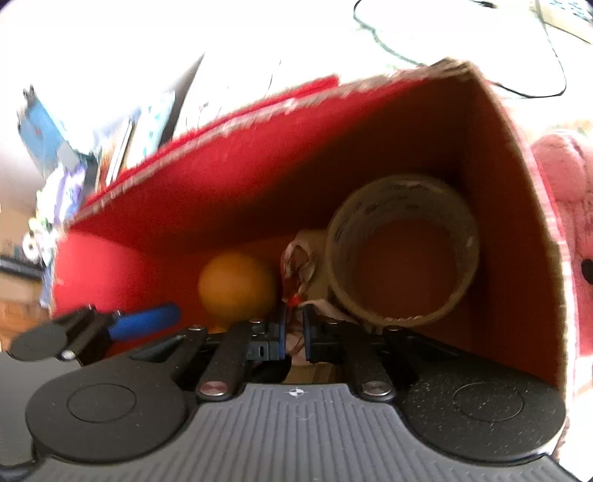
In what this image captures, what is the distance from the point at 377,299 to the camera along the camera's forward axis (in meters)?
0.17

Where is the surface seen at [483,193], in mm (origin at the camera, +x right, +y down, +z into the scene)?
(74, -19, 91)

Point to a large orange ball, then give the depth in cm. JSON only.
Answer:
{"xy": [236, 286], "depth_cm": 16.2}

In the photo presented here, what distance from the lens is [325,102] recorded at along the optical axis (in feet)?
0.29

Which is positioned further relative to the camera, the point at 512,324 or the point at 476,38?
the point at 476,38

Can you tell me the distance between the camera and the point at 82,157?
0.46m

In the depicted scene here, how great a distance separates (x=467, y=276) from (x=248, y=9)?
47.3cm

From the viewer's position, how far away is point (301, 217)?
182mm

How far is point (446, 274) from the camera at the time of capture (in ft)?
0.50

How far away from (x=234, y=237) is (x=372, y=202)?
0.11 metres

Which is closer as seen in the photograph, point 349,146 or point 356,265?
point 349,146

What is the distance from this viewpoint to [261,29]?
1.109 ft

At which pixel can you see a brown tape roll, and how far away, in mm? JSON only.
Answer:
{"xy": [400, 188], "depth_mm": 139}

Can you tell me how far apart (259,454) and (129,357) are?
4.7cm

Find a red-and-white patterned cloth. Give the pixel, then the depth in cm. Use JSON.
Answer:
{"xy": [300, 255], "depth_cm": 15.5}

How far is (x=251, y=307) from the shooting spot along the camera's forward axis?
0.541 ft

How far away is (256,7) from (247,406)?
0.49 m

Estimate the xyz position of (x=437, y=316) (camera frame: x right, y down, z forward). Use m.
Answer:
(0.060, 0.033, 0.104)

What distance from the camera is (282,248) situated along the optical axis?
0.21 m

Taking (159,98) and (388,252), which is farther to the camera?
(159,98)

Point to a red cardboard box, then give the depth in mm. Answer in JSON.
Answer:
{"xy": [258, 111], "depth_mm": 93}
